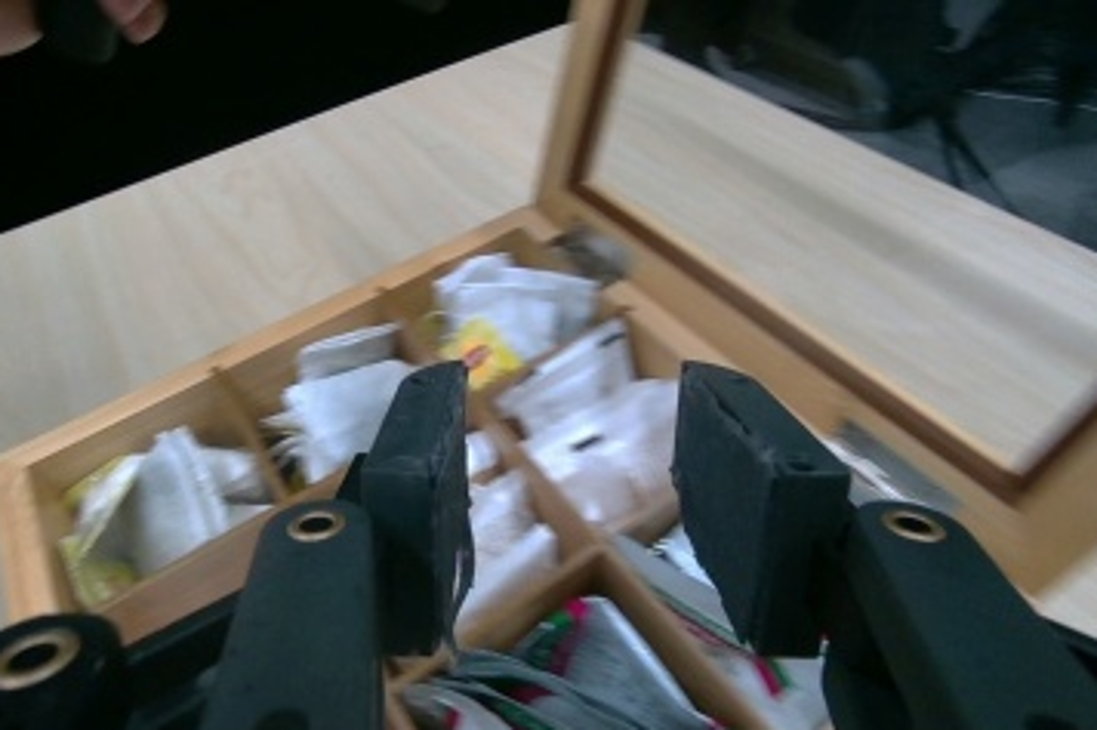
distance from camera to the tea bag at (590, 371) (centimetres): 24.5
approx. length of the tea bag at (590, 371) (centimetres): 5.3
